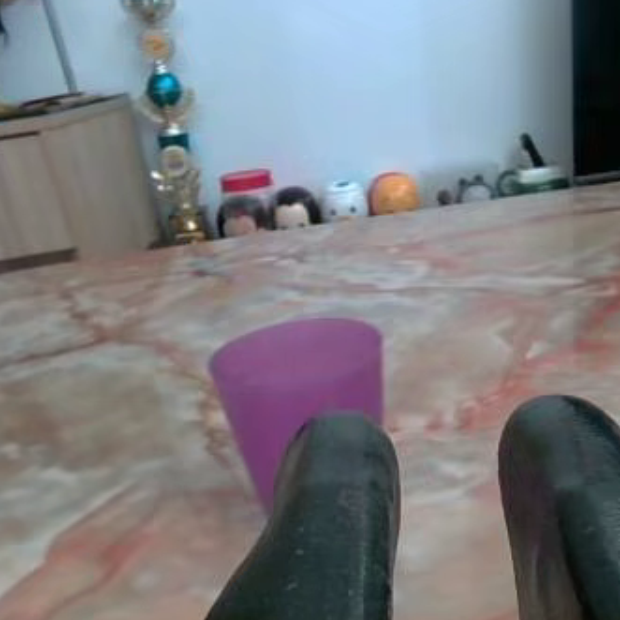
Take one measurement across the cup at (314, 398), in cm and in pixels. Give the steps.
True size ~ 6.6 cm
Edges: (233, 431), (382, 371)
Apparent size = sqrt((382 - 233)**2 + (431 - 371)**2) = 161 px
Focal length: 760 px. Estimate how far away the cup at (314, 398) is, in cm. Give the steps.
Distance from the camera = focal length * true size / apparent size = 760 * 6.6 / 161 = 31.2 cm
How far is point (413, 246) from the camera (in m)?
0.802
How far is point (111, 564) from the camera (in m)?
0.339
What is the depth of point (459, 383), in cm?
46.9
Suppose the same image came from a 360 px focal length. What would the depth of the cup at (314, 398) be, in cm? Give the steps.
Distance from the camera = focal length * true size / apparent size = 360 * 6.6 / 161 = 14.8 cm
